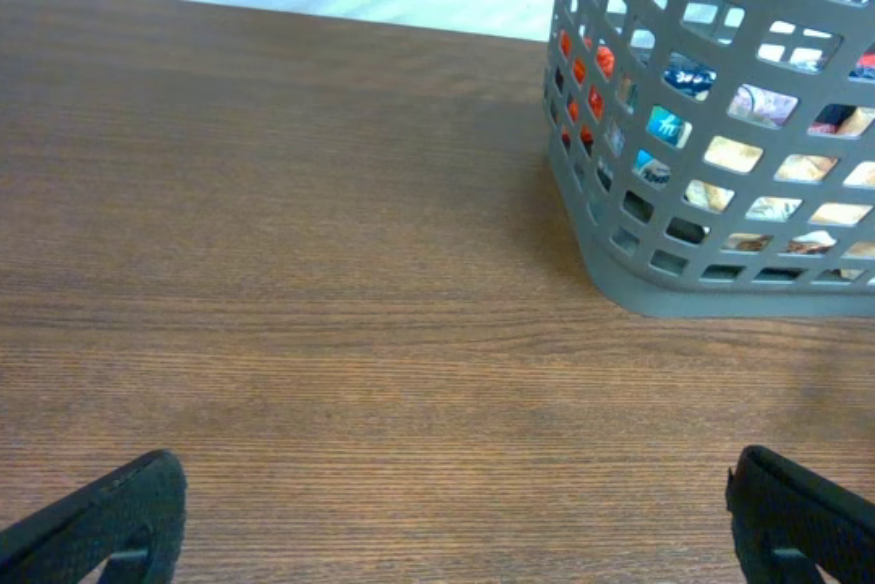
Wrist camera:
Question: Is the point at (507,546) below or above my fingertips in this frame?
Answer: below

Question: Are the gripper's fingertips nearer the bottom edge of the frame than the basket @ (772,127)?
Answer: yes

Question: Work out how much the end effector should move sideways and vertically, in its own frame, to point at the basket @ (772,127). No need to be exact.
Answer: right 11 cm / up 4 cm

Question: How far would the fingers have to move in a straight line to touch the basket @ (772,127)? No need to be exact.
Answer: 18 cm

